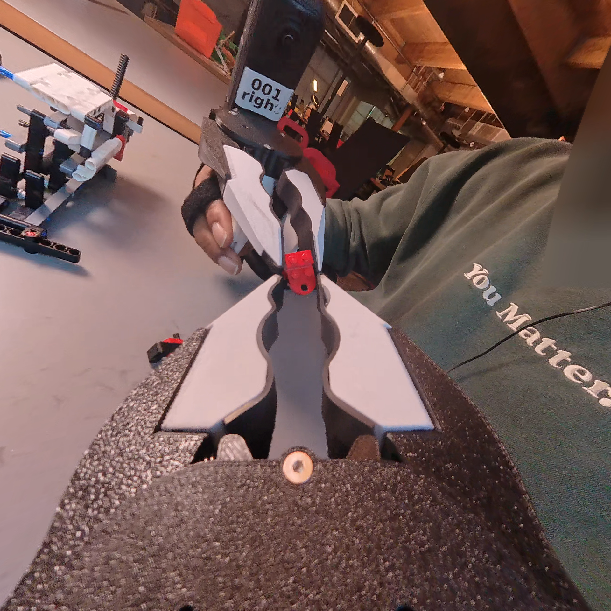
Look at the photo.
Query: which is nearer, the point at x=368, y=75 or the point at x=326, y=256
Result: point at x=326, y=256
Query: What's the distance from my viewpoint to the point at x=212, y=198 in feet? Just the number.
Result: 0.6
Query: I'm trying to figure out if the point at x=30, y=153 or the point at x=564, y=88 is closer to the camera. Which?
Result: point at x=30, y=153
Query: Tell me the distance from the viewpoint to the point at x=207, y=16. In feet, please. Just the number.
Result: 7.0
Query: Give the 3D distance separating the point at x=207, y=16 and the point at x=590, y=19. In feet, please. Just the number.
Result: 13.3
